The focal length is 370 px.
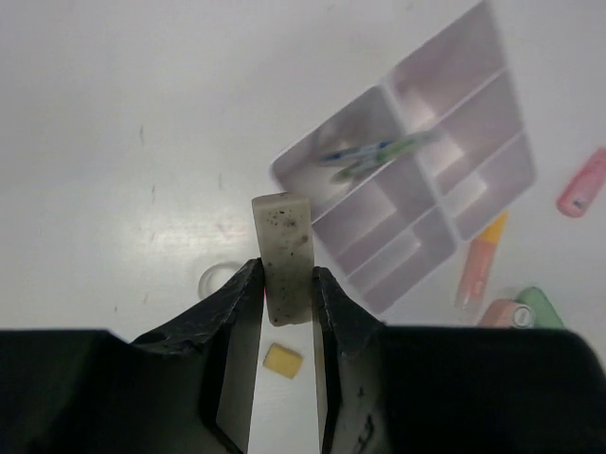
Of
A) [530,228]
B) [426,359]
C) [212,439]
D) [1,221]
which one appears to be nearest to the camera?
[426,359]

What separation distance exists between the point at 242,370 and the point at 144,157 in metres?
0.309

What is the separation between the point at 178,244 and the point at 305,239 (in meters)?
0.247

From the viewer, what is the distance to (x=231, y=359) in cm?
8.4

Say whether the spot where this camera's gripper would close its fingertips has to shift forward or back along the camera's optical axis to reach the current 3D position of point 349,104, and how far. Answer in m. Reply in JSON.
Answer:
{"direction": "forward", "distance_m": 0.087}

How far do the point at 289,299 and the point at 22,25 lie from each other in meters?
0.390

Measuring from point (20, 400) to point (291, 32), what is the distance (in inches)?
15.70

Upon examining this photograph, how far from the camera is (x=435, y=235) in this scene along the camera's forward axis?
32.9 cm

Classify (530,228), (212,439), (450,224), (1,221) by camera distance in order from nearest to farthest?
(212,439), (450,224), (1,221), (530,228)

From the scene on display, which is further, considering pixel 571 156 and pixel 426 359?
pixel 571 156

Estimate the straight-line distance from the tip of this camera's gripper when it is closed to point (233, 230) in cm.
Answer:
22.2

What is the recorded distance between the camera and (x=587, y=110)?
398 millimetres

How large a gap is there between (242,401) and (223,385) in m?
0.029

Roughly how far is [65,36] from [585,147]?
541mm

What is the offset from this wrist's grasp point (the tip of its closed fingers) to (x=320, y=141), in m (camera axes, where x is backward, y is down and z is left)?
(-0.120, -0.081, -0.019)

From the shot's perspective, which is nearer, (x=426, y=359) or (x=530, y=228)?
(x=426, y=359)

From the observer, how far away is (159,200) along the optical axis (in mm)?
356

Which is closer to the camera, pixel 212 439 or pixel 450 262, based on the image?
pixel 212 439

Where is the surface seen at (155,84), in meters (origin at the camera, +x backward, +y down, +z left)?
(-0.356, -0.141, 0.142)

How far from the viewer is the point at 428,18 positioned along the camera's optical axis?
382 mm

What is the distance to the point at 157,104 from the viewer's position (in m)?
0.356

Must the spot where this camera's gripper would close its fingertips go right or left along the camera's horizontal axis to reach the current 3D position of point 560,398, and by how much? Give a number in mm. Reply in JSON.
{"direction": "right", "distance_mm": 27}

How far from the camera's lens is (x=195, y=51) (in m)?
0.359

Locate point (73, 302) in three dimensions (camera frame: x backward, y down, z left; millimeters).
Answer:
(-349, 68, 217)

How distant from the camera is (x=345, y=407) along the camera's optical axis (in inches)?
2.37

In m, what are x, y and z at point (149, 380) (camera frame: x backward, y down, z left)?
(-0.047, 0.019, 0.020)

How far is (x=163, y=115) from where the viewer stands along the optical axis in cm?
35.7
